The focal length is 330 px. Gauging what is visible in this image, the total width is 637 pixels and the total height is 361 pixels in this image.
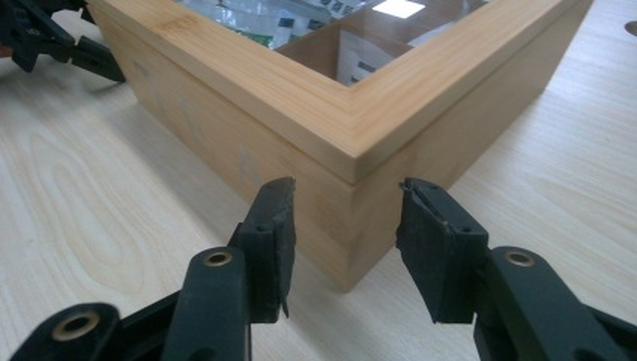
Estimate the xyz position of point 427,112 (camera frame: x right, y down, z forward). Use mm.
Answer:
(32, -20, 95)

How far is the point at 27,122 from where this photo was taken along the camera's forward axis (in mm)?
243

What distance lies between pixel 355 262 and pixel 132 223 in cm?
12.8

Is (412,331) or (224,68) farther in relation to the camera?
(412,331)

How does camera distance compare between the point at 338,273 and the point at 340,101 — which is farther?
the point at 338,273

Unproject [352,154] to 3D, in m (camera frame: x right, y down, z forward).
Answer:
(0.009, -0.007, 0.088)

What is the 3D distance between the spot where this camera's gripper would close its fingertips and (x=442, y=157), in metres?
0.05

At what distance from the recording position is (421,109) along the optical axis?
100 millimetres

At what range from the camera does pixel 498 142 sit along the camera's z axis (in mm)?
213

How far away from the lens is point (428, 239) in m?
0.08

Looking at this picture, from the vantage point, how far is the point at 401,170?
0.10 meters

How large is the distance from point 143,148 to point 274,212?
18.2 centimetres

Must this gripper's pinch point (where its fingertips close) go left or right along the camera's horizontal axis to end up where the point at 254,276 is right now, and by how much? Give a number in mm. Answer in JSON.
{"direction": "left", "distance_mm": 23}

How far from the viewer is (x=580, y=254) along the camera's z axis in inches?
6.29

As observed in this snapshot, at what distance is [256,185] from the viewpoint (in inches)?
6.28

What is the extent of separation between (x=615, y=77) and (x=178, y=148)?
1.109 feet

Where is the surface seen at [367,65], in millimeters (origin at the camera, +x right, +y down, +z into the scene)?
(25, -58, 164)

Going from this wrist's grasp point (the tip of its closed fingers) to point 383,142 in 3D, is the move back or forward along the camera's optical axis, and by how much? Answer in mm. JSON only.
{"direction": "back", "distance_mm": 19}

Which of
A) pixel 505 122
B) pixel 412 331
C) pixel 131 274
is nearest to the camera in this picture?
pixel 412 331

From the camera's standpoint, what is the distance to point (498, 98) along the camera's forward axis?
160 millimetres

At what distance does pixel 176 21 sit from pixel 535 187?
209mm

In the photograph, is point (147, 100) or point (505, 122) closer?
point (505, 122)

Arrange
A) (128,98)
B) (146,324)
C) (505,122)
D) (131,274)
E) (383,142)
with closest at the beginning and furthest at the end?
(146,324) → (383,142) → (131,274) → (505,122) → (128,98)

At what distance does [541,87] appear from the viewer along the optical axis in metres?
0.23

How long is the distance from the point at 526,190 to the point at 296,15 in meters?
0.16

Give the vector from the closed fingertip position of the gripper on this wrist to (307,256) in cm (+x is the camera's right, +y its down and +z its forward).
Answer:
(-1.4, 2.9, 5.0)
